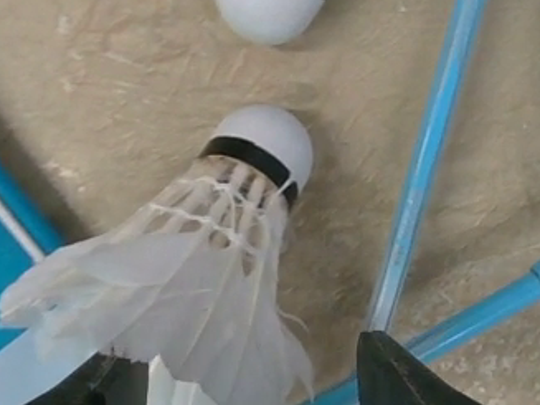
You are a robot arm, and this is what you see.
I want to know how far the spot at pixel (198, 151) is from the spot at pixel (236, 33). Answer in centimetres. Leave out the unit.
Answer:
3.3
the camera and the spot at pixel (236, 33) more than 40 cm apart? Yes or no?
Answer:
no
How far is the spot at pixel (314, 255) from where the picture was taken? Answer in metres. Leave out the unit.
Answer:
0.197
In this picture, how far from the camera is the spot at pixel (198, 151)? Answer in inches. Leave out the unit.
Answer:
7.8
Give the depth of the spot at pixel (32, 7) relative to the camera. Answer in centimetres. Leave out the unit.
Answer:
19.9
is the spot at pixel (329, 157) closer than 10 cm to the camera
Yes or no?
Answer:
no
